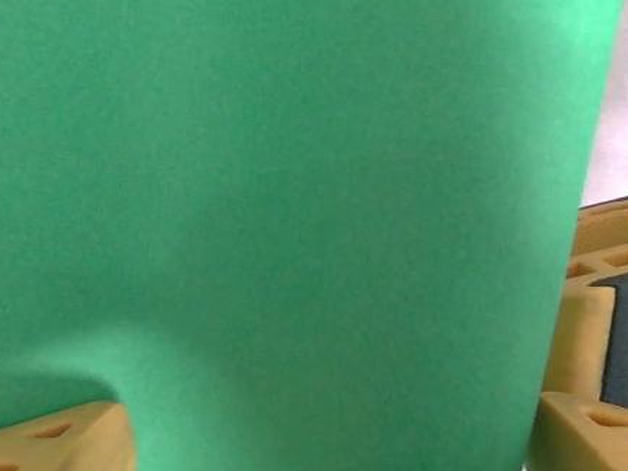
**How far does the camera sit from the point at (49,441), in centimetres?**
7.7 cm.

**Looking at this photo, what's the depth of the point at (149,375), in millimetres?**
86 mm.

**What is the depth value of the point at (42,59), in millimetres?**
68 mm.

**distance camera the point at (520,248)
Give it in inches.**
3.3 in.

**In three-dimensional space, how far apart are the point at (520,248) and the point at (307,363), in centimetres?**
3.7 cm.

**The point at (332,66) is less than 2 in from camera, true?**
Nope.

